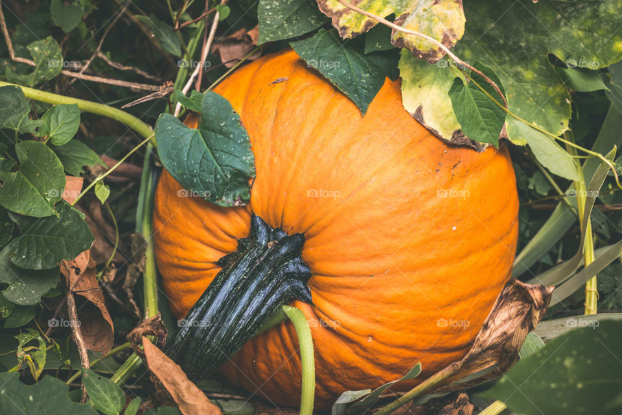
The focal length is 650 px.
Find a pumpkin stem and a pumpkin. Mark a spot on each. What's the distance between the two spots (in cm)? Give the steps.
Pumpkin stem: at (241, 299), depth ≈ 46.9 cm
Pumpkin: at (356, 232), depth ≈ 46.1 cm
Difference in the image plane ≈ 9.6 cm
Depth difference = 46.9 - 46.1 = 0.8 cm
Distance = sqrt(difference in the image plane^2 + depth difference^2) = sqrt(9.6^2 + 0.8^2) = 9.6 cm
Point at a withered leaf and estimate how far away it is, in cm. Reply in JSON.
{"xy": [94, 305], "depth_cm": 53.6}
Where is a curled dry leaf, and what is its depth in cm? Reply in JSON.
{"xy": [501, 335], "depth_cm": 46.5}
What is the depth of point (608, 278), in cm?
57.2
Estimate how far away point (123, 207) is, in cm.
64.4
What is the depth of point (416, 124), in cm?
46.8
